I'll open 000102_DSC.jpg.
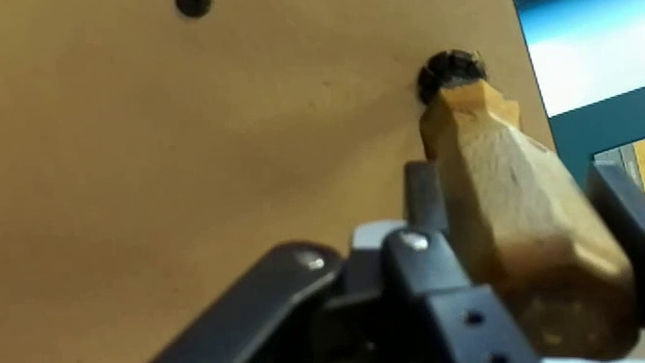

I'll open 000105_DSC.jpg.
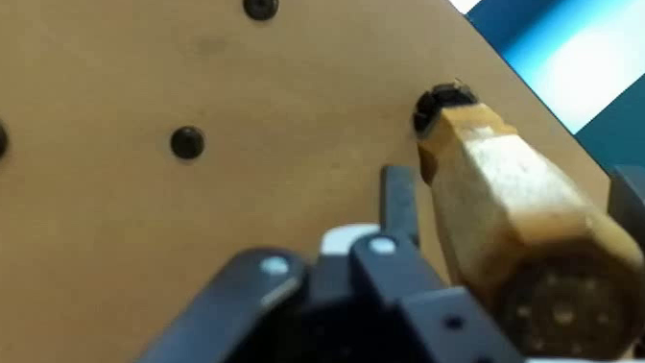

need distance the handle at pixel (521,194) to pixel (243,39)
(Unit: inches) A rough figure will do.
In the real scene, the handle at pixel (521,194) and pixel (243,39) are separated by 7 in, point to point.
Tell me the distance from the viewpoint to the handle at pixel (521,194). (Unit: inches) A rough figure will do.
The distance between the lens and the handle at pixel (521,194) is 5 in.
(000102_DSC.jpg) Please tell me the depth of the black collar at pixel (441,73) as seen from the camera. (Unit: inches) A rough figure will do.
Along the camera's viewing axis, the black collar at pixel (441,73) is 11 in out.
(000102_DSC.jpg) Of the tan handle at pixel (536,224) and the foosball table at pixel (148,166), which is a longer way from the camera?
When the tan handle at pixel (536,224) and the foosball table at pixel (148,166) are compared by camera distance, the farther is the foosball table.
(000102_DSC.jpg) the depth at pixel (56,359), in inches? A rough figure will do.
The camera sees pixel (56,359) at a depth of 14 in.
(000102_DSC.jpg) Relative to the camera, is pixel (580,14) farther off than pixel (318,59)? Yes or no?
yes
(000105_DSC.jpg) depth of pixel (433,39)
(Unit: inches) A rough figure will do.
Measured from the camera, pixel (433,39) is 11 in away.
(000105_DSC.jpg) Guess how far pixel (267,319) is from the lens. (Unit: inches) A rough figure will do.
The estimated depth of pixel (267,319) from the camera is 4 in.
